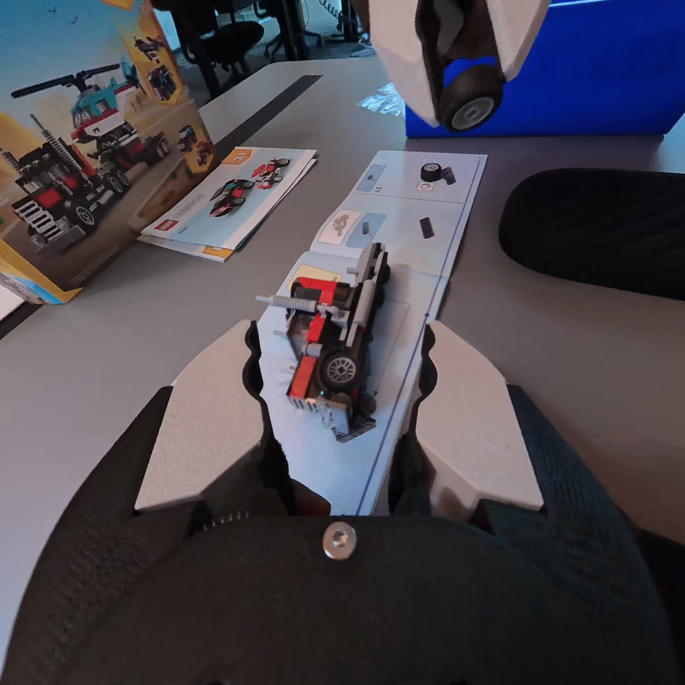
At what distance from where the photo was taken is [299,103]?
1.589 feet

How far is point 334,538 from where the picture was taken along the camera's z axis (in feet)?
0.168

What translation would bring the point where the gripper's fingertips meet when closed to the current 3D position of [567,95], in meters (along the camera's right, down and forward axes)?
(0.225, -0.236, 0.142)

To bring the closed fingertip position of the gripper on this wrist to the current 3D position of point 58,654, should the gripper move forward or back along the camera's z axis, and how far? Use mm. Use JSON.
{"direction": "back", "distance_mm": 103}

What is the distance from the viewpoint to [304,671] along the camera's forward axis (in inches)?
1.45

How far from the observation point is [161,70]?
0.967 ft

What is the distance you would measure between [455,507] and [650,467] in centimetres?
14.7

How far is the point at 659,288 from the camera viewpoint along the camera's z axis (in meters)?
0.188

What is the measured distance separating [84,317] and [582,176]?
1.475ft

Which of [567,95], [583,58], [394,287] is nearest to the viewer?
[394,287]

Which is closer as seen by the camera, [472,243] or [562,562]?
[562,562]

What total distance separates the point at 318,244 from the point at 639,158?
322mm

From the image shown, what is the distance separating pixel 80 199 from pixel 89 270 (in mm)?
64

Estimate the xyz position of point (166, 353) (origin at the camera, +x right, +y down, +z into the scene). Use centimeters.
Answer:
(-13.5, 0.9, 22.1)

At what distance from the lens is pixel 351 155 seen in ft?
1.179

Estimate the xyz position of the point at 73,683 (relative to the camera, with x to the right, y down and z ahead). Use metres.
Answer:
(-0.034, 0.043, 0.036)

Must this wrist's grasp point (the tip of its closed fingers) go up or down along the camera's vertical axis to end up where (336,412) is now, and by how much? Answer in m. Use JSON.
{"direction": "down", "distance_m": 0.045}

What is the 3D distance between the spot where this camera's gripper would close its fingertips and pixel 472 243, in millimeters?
167

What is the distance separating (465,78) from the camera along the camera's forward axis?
100mm

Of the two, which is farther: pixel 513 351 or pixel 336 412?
pixel 513 351

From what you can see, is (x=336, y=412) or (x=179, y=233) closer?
(x=336, y=412)

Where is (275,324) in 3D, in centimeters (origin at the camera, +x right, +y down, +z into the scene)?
(-5.2, -1.4, 22.3)

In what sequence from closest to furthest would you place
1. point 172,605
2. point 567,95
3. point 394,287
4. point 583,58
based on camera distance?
point 172,605, point 394,287, point 583,58, point 567,95

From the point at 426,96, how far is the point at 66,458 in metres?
0.279

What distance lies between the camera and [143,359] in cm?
22.1

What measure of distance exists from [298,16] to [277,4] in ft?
0.768

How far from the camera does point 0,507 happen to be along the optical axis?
0.562 feet
